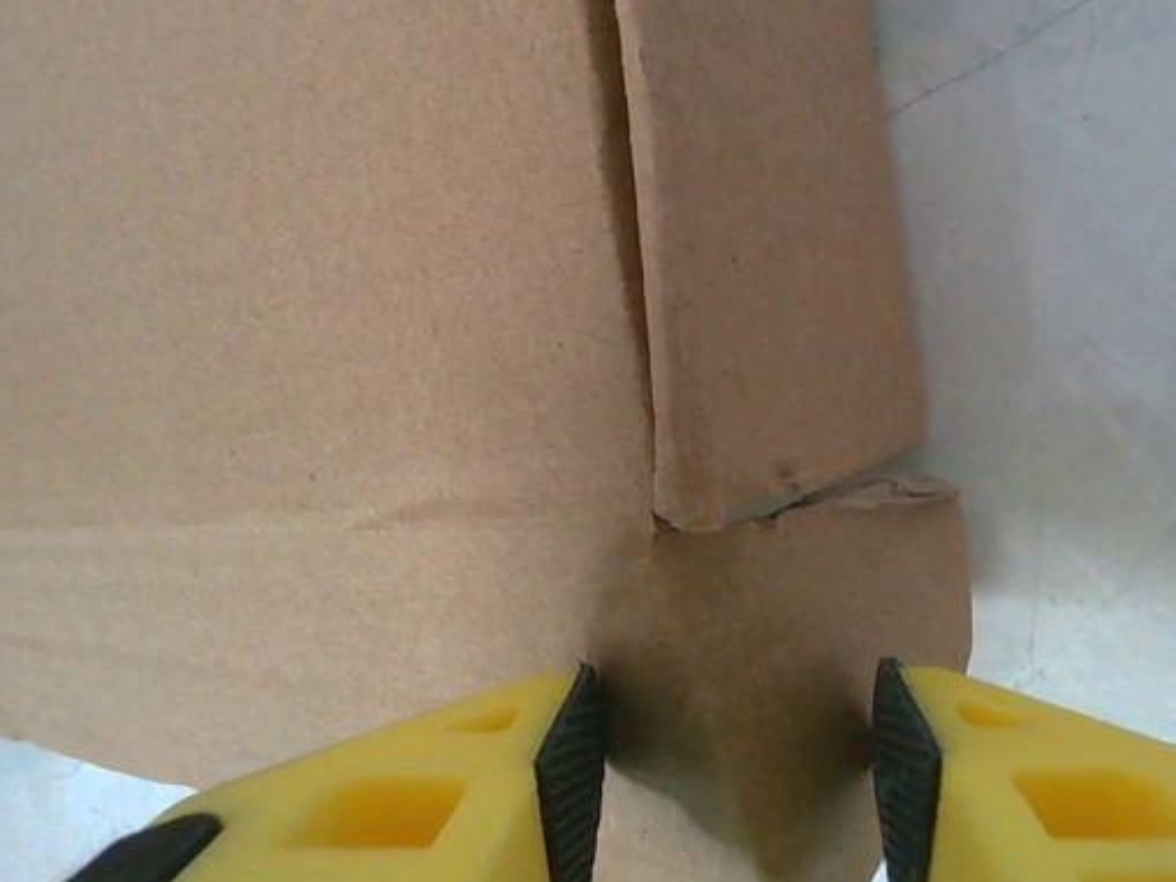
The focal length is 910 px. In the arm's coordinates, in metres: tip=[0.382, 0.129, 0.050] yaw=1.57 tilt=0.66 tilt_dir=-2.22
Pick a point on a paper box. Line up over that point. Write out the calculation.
Paper box: at (318, 232)
Going straight down, the gripper lands at: (735, 716)
Error right in the image ≈ -0.055 m
Error up in the image ≈ 0.052 m
Image right, in the arm's axes = (cos(yaw), sin(yaw)) = (cos(1.57), sin(1.57)) = (0.001, 1.000)
Image up, in the arm's axes = (-sin(yaw), cos(yaw)) = (-1.000, 0.001)
Move = error right * image right + error up * image up = -0.055 * (0.001, 1.000) + 0.052 * (-1.000, 0.001) = (-0.052, -0.055) m
Goal = tip + move = (0.382, 0.129) + (-0.052, -0.055) = (0.330, 0.074) m
Length of the move = sqrt((-0.052)^2 + (-0.055)^2) = 0.076 m
Lined up before the move (within 0.02 m)? 0.076 >= 0.02, so no
